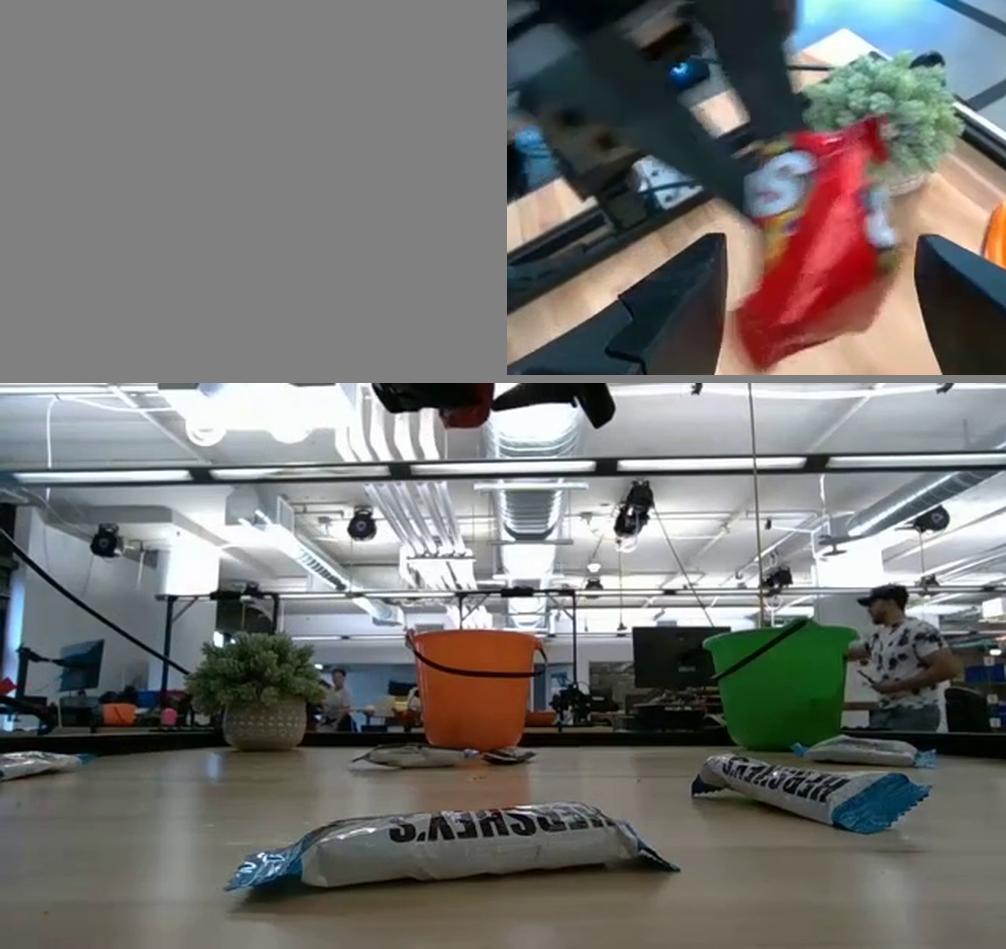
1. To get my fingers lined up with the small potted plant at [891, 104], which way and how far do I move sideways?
right 3.3 inches
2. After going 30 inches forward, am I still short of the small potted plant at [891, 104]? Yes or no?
no
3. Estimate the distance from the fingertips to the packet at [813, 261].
~0.6 inches
